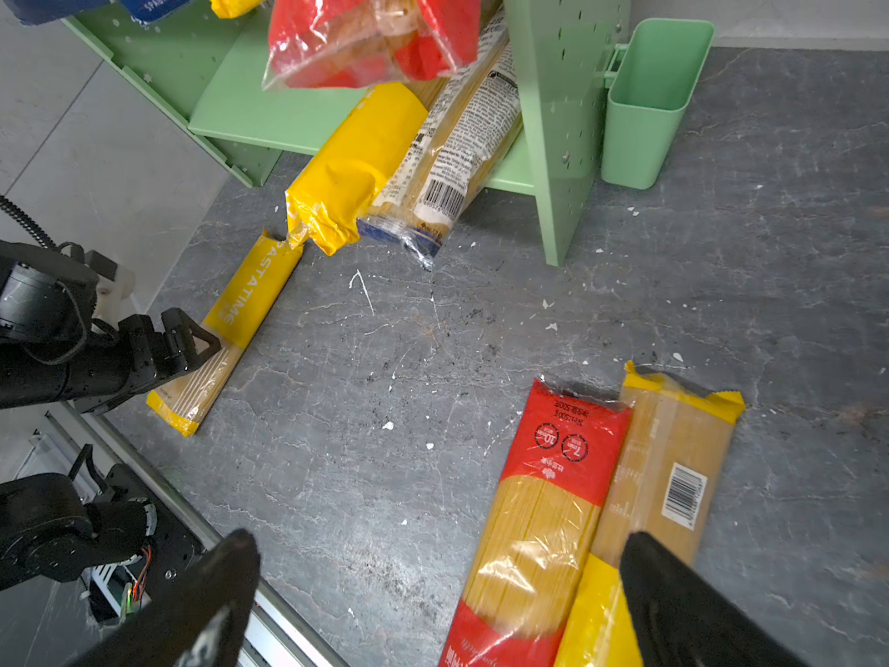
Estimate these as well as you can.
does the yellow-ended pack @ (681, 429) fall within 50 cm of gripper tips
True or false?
true
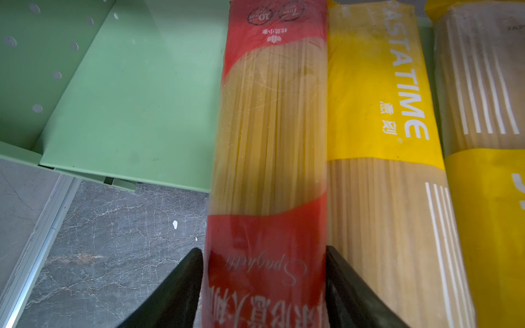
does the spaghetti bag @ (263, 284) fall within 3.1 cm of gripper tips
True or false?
true
